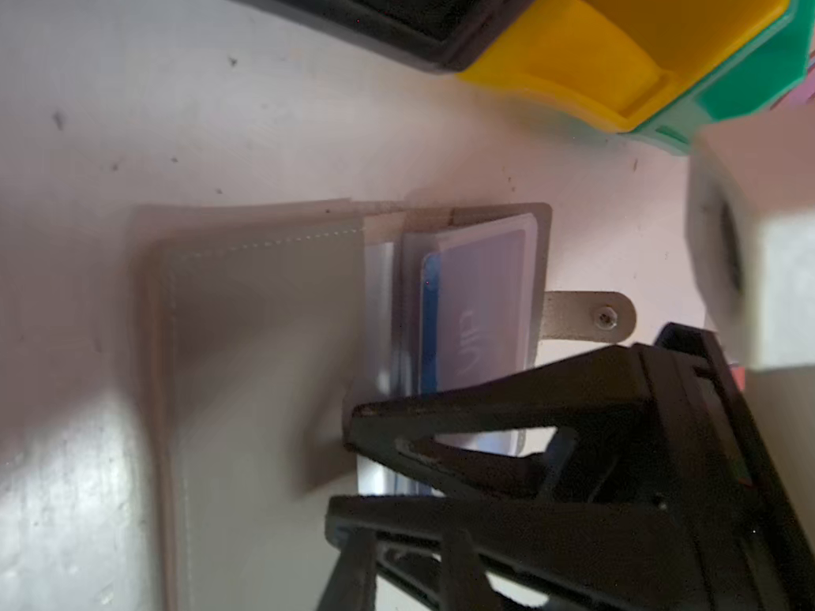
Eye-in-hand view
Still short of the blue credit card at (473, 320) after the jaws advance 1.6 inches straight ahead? yes
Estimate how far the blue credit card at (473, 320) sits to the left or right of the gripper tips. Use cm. 2.4 centimetres right
